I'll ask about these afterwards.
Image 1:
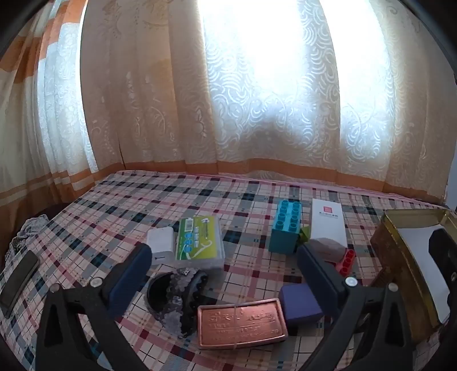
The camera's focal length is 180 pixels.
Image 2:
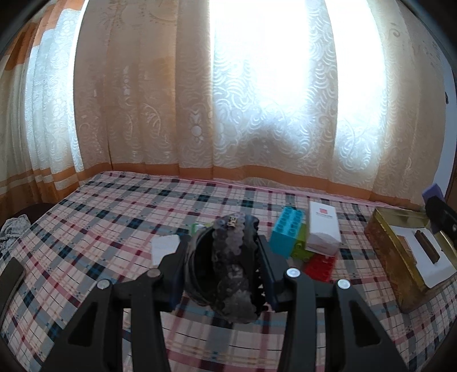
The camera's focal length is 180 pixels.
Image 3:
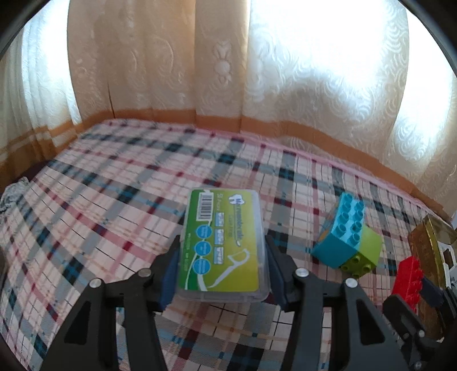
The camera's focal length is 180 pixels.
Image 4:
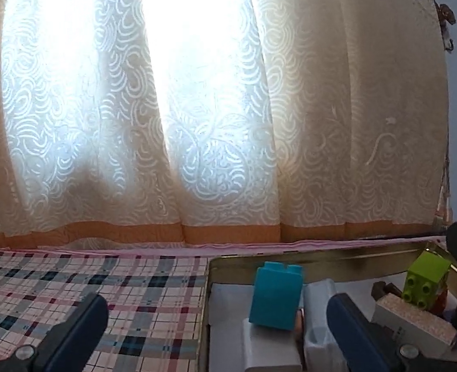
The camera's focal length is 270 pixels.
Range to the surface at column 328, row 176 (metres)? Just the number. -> 0.360
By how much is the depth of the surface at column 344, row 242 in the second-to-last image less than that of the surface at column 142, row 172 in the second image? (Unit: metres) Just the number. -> 0.321
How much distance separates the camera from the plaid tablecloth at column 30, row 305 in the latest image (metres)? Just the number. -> 0.230
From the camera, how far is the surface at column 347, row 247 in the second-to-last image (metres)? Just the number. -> 0.111
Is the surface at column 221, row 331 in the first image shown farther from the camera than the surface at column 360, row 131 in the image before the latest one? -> No.
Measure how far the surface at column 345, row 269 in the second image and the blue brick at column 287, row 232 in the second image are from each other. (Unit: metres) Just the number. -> 0.108
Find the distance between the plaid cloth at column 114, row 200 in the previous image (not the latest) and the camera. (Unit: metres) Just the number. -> 0.172
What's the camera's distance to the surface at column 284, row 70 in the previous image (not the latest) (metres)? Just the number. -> 0.197
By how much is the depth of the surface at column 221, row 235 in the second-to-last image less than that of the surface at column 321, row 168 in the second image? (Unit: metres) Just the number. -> 0.242
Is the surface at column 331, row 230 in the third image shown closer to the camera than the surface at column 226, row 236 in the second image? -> No.
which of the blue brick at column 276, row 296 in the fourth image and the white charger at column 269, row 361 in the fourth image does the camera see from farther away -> blue brick
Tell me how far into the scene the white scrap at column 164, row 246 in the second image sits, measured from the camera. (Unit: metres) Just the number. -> 0.194
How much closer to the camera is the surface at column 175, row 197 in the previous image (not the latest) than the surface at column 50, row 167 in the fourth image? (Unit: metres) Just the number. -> 0.172
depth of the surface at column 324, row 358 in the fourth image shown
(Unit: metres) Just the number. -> 0.131
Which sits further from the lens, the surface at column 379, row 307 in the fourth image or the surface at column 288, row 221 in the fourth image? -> surface at column 288, row 221 in the fourth image
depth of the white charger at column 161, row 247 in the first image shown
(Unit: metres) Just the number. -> 0.192
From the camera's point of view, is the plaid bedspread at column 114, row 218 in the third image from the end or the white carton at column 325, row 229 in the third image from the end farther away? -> plaid bedspread
